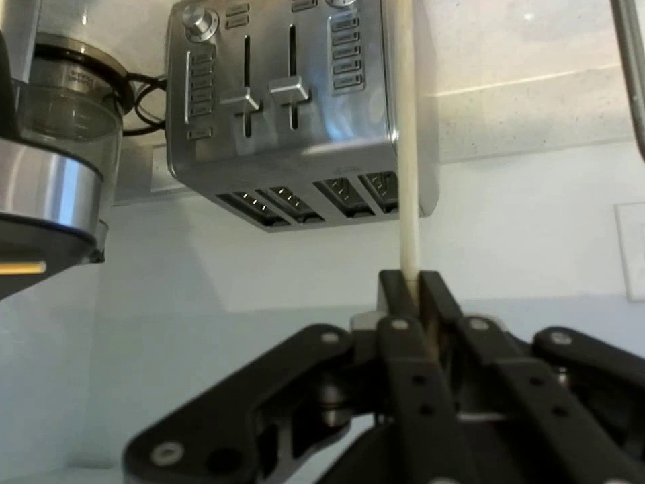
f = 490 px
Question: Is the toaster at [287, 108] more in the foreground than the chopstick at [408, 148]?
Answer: no

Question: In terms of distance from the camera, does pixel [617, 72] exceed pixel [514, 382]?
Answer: yes

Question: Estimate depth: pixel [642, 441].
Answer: 4.1 in

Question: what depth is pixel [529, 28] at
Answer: 22.2 in

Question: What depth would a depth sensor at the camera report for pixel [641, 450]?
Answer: 4.1 in

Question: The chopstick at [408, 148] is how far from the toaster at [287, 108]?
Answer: 11.5 in

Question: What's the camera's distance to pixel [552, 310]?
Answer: 23.8 in

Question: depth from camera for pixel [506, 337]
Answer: 4.8 in

